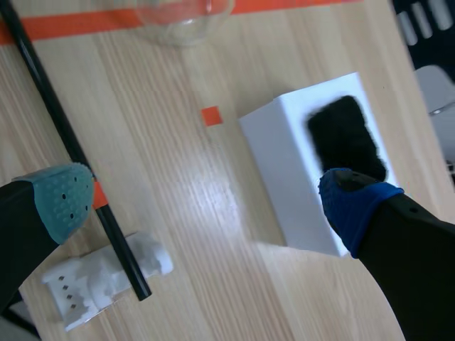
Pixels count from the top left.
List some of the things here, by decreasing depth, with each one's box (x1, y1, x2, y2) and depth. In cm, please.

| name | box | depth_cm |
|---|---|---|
| orange square | [201, 106, 223, 126] | 29.6 |
| clear glass bowl | [136, 0, 234, 45] | 27.9 |
| white box | [240, 73, 397, 256] | 26.0 |
| black fuzzy sponge | [307, 96, 387, 181] | 25.8 |
| black rod | [0, 0, 151, 301] | 21.6 |
| white plastic holder | [42, 232, 173, 332] | 20.5 |

